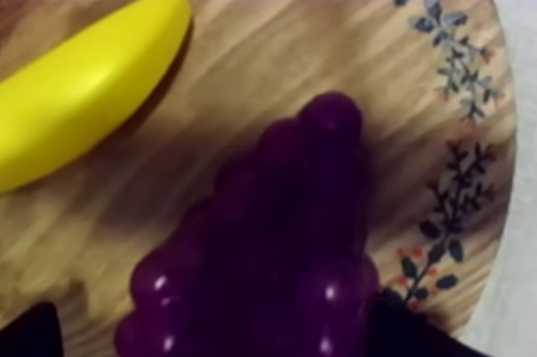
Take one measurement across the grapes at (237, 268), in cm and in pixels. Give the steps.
Physical size ~ 6.4 cm
Endpoints: (137, 268), (373, 268)
Size in the image = 373 - 137 = 236 px
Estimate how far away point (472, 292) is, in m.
0.138
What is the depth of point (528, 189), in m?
0.137
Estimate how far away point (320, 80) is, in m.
0.139
